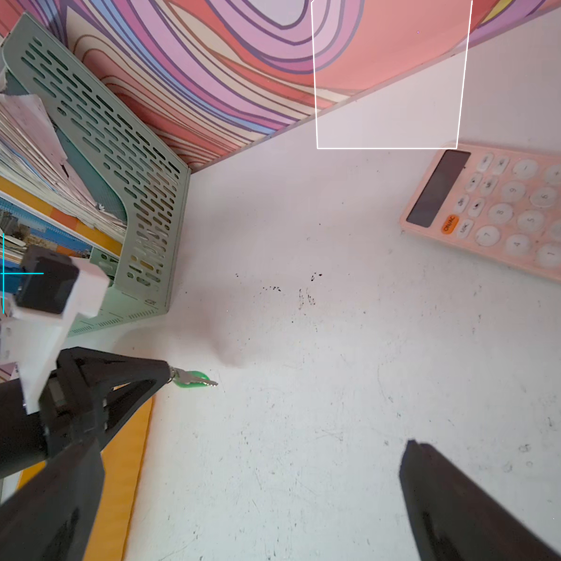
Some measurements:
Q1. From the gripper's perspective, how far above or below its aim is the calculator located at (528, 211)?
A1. Up by 2.6cm.

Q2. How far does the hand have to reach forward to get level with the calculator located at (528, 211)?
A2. 17.6cm.

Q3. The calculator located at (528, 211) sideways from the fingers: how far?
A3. Right by 20.5cm.

